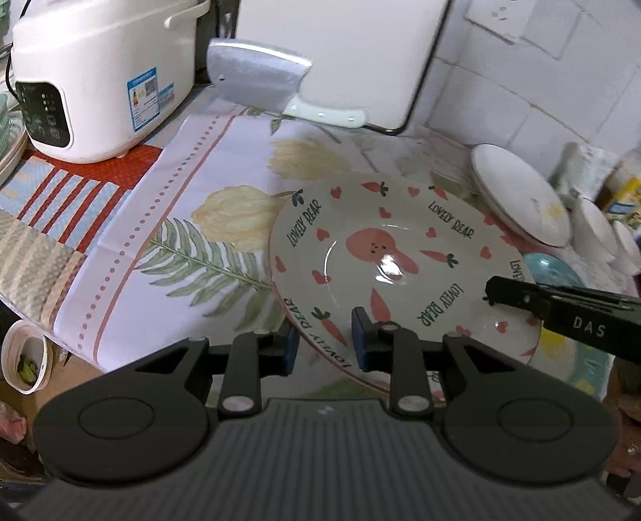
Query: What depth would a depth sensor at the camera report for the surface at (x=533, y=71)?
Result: 0.312 meters
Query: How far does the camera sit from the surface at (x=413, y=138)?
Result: 0.417 meters
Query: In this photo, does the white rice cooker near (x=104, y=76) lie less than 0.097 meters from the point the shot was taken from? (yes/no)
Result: No
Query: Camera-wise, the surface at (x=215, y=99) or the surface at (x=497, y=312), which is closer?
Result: The surface at (x=497, y=312)
